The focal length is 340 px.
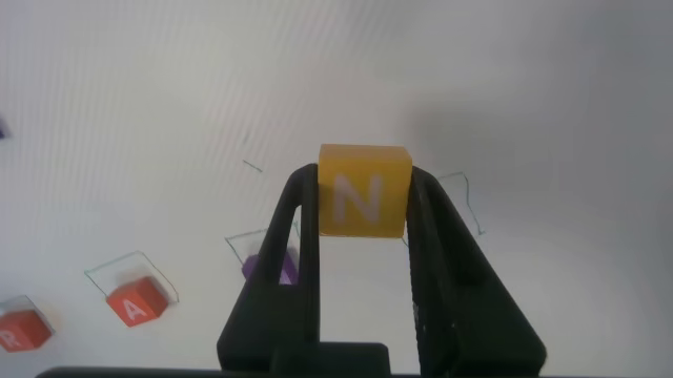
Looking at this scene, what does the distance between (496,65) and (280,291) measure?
161mm

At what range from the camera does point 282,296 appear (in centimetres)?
7.7

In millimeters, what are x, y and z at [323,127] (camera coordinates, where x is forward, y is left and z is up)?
(195, 6, 37)

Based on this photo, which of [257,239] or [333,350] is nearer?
[333,350]

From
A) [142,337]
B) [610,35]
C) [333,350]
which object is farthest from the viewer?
[142,337]

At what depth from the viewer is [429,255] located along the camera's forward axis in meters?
0.088

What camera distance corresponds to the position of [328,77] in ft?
0.603

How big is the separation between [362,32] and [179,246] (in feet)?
0.602

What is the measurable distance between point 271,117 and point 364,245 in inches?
3.95

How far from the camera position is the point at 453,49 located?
0.567 ft

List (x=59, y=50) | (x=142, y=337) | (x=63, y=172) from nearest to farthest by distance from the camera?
(x=59, y=50) < (x=63, y=172) < (x=142, y=337)

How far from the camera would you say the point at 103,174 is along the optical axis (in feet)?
0.724

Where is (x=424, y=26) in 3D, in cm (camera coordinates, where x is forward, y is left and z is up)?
(17.0, -4.5, 8.3)

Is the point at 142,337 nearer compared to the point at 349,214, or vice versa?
the point at 349,214

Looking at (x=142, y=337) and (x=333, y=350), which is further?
(x=142, y=337)

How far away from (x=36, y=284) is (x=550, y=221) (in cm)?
37.7

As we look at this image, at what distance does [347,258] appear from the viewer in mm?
231

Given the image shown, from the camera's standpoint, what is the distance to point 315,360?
0.203 ft

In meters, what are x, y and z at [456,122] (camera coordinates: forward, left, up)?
(0.188, -0.068, 0.039)

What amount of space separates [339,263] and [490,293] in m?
0.160

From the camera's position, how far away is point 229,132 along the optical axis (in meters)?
0.201

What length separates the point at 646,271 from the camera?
0.216m

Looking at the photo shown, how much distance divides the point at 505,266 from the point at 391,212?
0.473 feet
